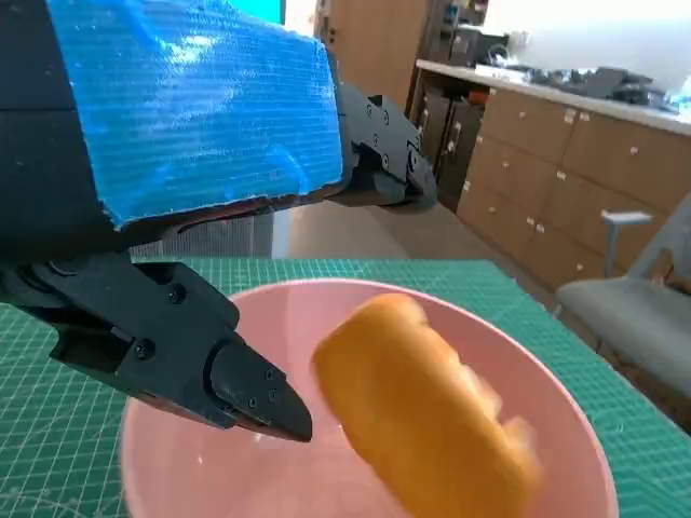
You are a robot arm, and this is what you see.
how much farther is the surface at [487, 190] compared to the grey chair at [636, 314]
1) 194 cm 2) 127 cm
2)
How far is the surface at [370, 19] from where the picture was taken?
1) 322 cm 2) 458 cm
1)
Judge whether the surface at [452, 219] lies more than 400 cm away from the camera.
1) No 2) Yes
1)
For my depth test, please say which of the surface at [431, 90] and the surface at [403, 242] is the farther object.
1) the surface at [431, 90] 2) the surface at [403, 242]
1)
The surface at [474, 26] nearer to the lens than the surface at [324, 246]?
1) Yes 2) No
2)
